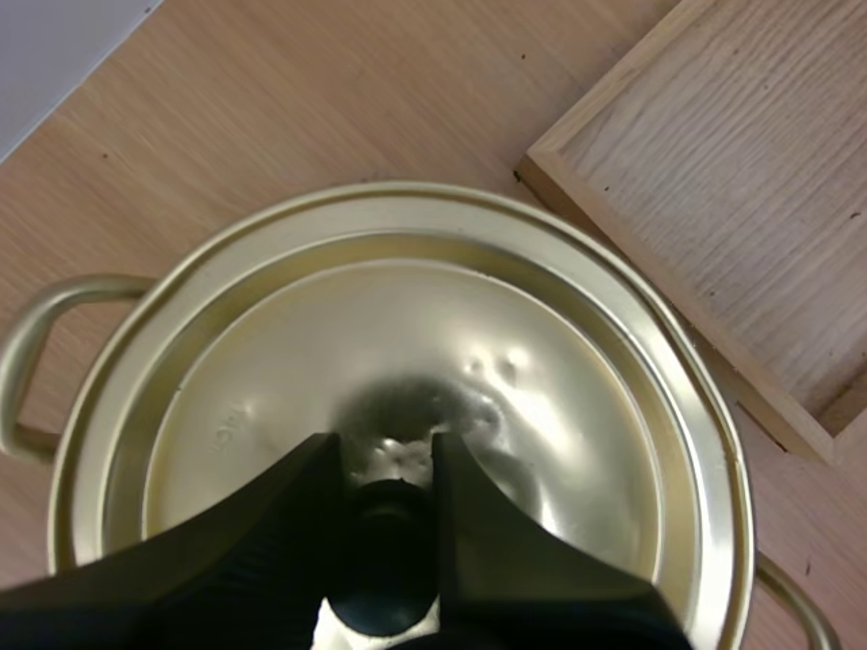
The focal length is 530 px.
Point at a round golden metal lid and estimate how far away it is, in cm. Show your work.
Pixel: (386, 314)
Opposite edges: (101, 356), (736, 437)
Span in pixels = √((736 - 101)² + (437 - 356)²) = 640 px
Real span ≈ 16.5 cm
Distance = focal length · real span / span in pixels = 530 · 16.5 / 640 = 13.7 cm
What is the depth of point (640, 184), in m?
0.204
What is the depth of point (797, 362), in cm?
20.5
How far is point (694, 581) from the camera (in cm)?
13.8
